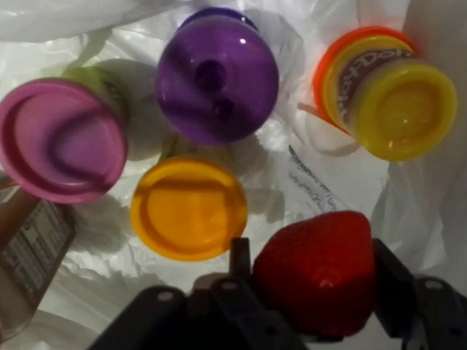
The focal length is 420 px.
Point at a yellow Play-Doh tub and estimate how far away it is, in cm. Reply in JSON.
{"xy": [404, 110], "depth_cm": 15.7}
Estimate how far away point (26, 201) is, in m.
0.199
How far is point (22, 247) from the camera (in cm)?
18.3
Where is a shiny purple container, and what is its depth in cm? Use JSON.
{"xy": [218, 85], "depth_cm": 14.7}
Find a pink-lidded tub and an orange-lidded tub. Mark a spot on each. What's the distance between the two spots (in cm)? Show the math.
Pink-lidded tub: pixel (59, 142), depth ≈ 16.5 cm
Orange-lidded tub: pixel (189, 210), depth ≈ 18.0 cm
Difference in the image plane ≈ 5.7 cm
Depth difference = 18.0 - 16.5 = 1.5 cm
Straight-line distance = √(difference in the image plane² + depth difference²) = √(5.7² + 1.5²) = 5.9 cm
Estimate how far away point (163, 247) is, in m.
0.186
